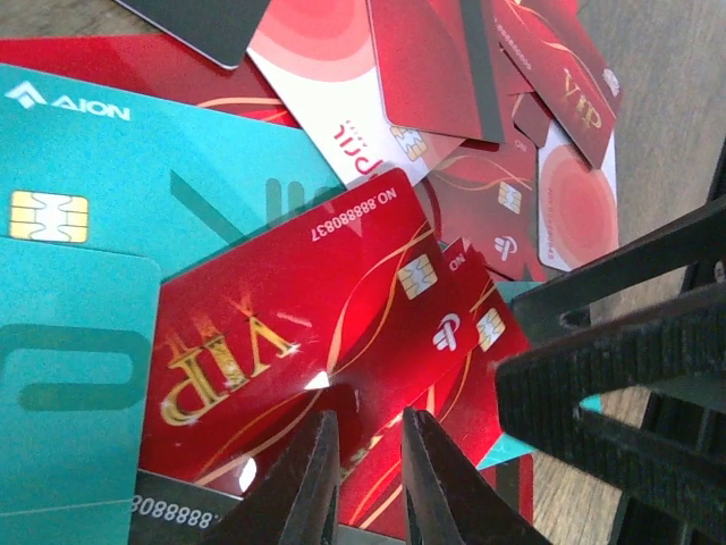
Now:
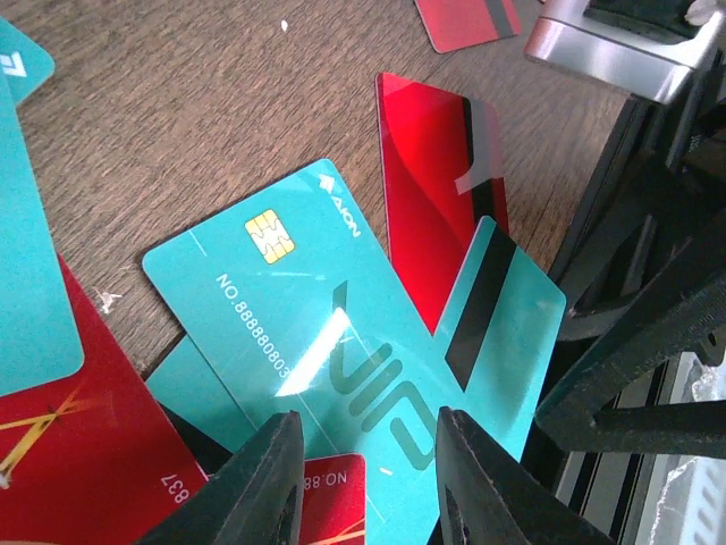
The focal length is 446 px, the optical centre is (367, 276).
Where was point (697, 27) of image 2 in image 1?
out of view
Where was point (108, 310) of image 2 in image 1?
out of view
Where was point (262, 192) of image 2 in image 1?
out of view
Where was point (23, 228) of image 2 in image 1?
out of view
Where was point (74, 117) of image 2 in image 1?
out of view
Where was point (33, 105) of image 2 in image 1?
out of view
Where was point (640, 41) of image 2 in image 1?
out of view
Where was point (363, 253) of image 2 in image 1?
out of view
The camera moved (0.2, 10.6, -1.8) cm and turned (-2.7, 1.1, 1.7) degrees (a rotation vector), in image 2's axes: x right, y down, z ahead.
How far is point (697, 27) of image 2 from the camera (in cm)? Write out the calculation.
In image 1: out of view, so can't triangulate
Estimated depth ≈ 9.6 cm
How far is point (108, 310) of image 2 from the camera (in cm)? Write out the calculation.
In image 1: out of view, so can't triangulate
Estimated depth ≈ 8.6 cm
